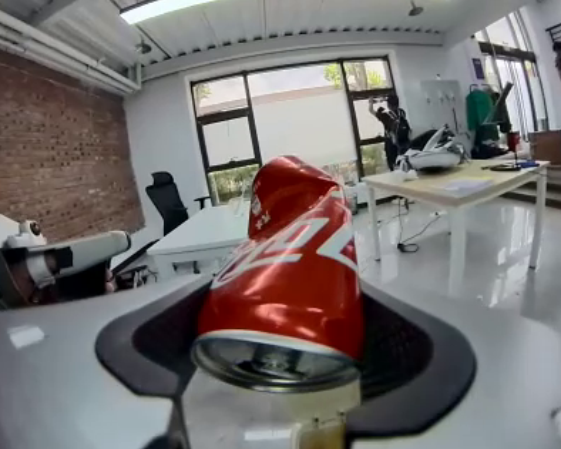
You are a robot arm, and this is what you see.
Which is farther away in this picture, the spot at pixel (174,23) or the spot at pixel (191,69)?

the spot at pixel (191,69)

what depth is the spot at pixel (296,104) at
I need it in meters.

3.13 metres

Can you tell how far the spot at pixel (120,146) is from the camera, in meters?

2.68 metres

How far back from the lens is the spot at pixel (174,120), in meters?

2.89 metres

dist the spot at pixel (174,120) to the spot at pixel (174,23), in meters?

1.47 metres

